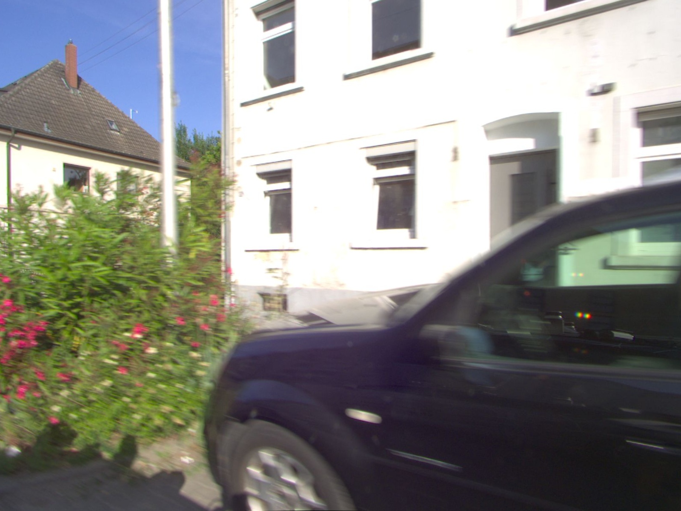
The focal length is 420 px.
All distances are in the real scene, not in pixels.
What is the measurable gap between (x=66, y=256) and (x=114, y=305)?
0.64 metres

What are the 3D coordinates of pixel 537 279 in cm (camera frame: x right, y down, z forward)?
(66, 8, 145)

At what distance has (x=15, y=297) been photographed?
10.6 feet

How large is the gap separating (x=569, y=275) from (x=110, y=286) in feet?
11.8

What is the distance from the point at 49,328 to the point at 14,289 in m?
0.41

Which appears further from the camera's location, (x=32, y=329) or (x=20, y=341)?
(x=20, y=341)

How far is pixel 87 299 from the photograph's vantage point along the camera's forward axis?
3513 millimetres

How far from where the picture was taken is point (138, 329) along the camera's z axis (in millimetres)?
3388

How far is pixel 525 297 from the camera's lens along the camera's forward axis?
1512mm

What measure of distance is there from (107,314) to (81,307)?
2.49 feet

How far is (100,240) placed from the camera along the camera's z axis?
11.3ft

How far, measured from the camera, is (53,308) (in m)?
3.49

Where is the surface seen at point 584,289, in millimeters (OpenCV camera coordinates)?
(772, 105, 1382)

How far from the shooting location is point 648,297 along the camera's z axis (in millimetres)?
1296

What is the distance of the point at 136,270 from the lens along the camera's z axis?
3.80 meters

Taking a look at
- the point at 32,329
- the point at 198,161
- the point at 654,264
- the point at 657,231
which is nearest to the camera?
the point at 654,264

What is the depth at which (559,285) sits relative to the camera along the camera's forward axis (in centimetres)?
145

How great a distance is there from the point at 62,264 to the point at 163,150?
1.37 meters

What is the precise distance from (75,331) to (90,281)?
0.58 m

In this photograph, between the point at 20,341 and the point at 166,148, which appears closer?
the point at 20,341

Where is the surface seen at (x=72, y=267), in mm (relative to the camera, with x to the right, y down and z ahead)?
(-2191, 92, 3280)

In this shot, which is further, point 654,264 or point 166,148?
point 166,148

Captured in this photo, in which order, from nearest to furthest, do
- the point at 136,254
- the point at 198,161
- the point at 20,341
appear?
1. the point at 20,341
2. the point at 136,254
3. the point at 198,161
